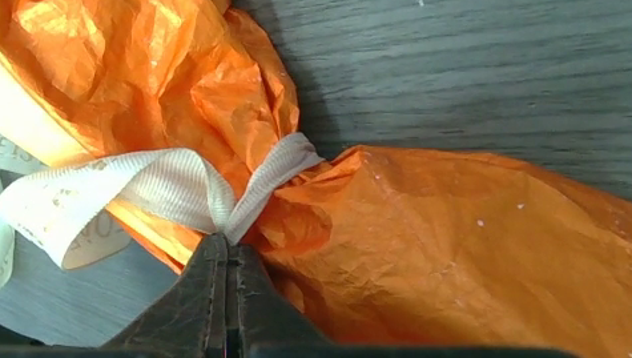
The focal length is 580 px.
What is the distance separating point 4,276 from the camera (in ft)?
1.135

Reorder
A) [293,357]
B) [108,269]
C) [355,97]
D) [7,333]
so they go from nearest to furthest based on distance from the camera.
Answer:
[293,357]
[355,97]
[7,333]
[108,269]

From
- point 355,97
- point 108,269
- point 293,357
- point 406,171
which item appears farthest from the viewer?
point 108,269

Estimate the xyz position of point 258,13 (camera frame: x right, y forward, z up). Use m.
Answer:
(-0.017, 0.166, 0.048)

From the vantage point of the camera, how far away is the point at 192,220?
5.36 inches

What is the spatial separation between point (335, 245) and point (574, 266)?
0.046 meters

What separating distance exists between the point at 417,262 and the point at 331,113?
5.5 centimetres

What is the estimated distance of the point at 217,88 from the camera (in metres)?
0.148

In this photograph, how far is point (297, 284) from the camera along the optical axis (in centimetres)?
13.1

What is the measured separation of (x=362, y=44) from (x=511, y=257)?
64 millimetres

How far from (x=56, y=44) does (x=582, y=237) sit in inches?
4.86

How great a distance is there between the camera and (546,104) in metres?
0.125

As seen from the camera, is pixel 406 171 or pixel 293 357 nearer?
pixel 293 357

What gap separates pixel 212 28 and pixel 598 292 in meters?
0.102

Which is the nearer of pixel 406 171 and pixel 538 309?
pixel 538 309

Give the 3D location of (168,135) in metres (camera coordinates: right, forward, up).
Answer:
(-0.038, 0.144, 0.011)

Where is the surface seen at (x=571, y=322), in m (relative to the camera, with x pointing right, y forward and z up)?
(0.046, 0.111, -0.026)

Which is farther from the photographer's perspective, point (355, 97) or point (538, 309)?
point (355, 97)

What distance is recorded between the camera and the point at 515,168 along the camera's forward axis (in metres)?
0.125

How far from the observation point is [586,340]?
4.32 inches

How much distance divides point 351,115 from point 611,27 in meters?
0.062

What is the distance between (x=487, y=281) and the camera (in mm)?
115

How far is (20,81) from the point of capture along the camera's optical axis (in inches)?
5.18
